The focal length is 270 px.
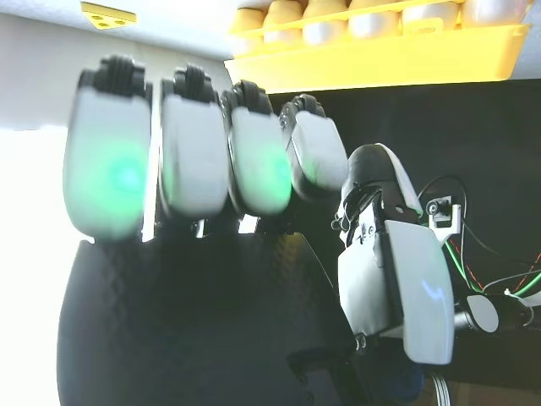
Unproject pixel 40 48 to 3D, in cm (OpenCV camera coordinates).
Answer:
(-29.0, -20.2, 31.5)

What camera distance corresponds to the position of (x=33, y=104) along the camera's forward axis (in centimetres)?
31.6

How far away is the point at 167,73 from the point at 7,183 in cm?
26.9

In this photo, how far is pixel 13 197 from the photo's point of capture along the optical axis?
31.0 centimetres

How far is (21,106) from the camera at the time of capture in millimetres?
309

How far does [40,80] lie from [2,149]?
0.10m

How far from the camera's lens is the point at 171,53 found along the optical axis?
1.409ft

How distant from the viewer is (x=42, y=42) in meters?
0.32

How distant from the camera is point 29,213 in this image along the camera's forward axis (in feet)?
1.05

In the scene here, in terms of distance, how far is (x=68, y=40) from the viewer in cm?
33.4

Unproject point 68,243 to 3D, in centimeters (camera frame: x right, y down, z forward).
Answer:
(-27.8, 4.4, 35.4)

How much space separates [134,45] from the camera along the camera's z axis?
390mm

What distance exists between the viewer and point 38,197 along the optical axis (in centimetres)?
32.6

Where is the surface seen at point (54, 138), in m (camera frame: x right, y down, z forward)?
(-0.281, -0.093, 0.333)
